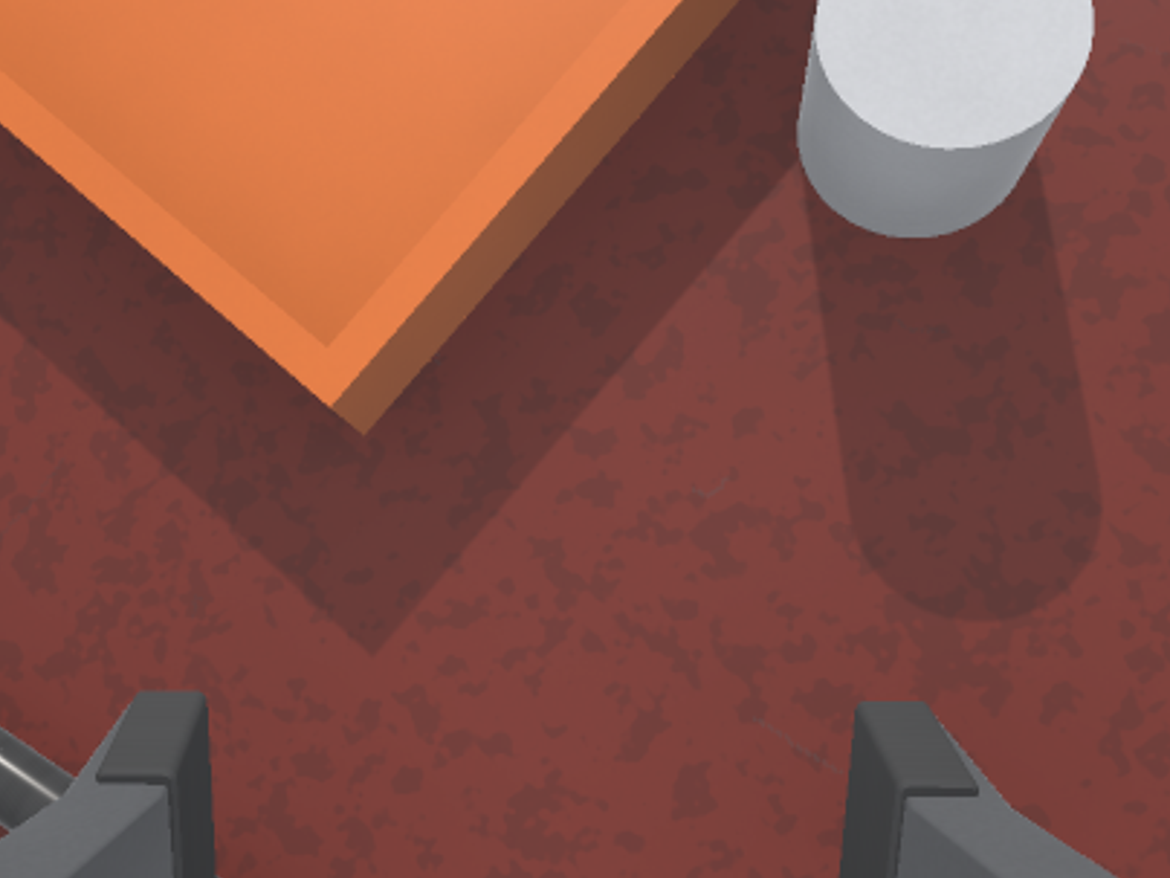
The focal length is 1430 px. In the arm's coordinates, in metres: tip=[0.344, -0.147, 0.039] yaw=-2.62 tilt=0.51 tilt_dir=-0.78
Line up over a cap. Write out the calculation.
Cap: at (939, 65)
Spot straight below the gripper: (544, 790)
Error right in the picture ≈ 0.046 m
Error up in the picture ≈ 0.078 m
Picture right, in the arm's axes = (cos(yaw), sin(yaw)) = (cos(-2.62), sin(-2.62)) = (-0.867, -0.498)
Picture up, in the arm's axes = (-sin(yaw), cos(yaw)) = (0.498, -0.867)
Move = error right · picture right + error up · picture up = 0.046 · (-0.867, -0.498) + 0.078 · (0.498, -0.867) = (-0.001, -0.091) m
Target = tip + move = (0.344, -0.147) + (-0.001, -0.091) = (0.343, -0.238) m
Length of the move = √((-0.001)² + (-0.091)²) = 0.091 m
Lined up before moving (within 0.02 m)? 0.091 ≥ 0.02, so no
